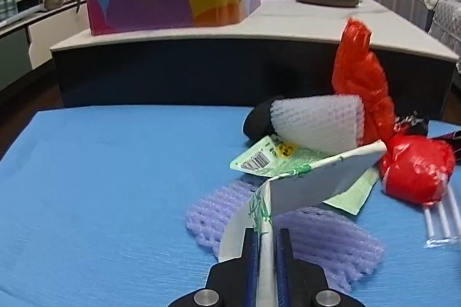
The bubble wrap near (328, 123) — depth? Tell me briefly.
Depth: 24.9 cm.
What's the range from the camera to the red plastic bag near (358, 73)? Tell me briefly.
Roughly 26.9 cm from the viewpoint.
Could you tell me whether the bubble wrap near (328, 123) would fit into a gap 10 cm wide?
yes
